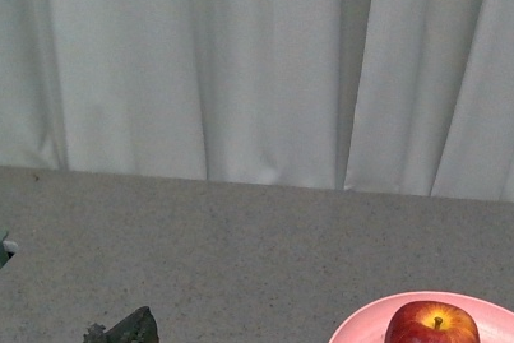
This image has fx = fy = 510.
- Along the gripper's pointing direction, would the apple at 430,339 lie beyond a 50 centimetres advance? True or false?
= False
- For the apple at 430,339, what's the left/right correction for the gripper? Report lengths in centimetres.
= 7.7 to the right
